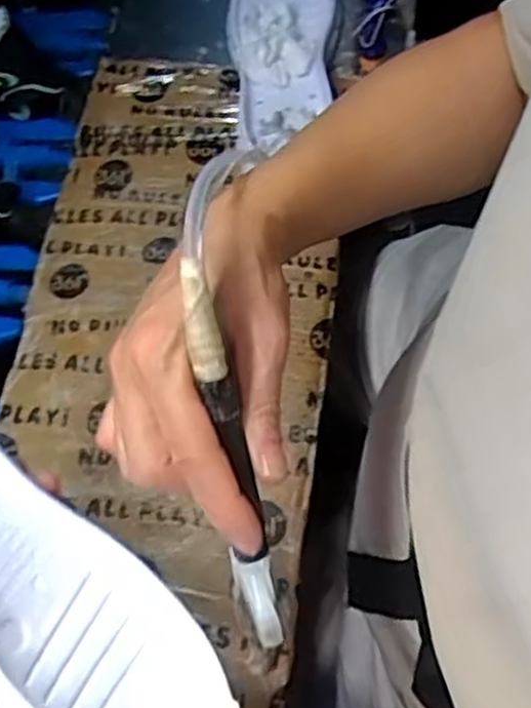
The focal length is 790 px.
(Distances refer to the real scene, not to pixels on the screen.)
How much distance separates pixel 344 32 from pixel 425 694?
0.55 m

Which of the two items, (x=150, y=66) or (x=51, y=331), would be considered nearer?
(x=51, y=331)

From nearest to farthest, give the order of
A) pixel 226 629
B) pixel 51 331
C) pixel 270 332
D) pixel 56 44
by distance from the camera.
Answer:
pixel 270 332, pixel 226 629, pixel 51 331, pixel 56 44

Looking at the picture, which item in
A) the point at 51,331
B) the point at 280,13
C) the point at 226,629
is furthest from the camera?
the point at 280,13

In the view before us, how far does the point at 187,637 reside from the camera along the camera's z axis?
359 millimetres

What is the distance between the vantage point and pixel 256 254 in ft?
1.17

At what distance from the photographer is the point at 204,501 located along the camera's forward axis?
324 mm

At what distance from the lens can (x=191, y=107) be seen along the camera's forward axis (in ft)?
2.30

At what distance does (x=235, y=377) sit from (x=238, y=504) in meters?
0.05

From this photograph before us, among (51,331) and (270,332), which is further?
(51,331)

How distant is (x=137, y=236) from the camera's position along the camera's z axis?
65.9 centimetres

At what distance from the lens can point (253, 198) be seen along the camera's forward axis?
367mm

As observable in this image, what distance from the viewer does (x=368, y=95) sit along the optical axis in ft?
1.34

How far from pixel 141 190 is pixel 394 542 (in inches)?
14.61

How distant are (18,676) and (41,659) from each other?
0.01 metres

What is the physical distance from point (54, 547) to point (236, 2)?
0.53 m

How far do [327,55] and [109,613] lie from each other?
0.53 meters

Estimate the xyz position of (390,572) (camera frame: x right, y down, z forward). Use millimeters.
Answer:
(72, 124, 465)

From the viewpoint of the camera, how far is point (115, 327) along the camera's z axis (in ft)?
2.08

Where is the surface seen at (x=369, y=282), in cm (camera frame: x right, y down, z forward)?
(9.5, -6.6, 71.4)

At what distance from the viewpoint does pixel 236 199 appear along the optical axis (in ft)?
1.20

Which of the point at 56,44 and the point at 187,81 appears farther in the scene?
the point at 56,44

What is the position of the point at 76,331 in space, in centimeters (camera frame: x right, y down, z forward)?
(-15.1, -1.9, 63.4)
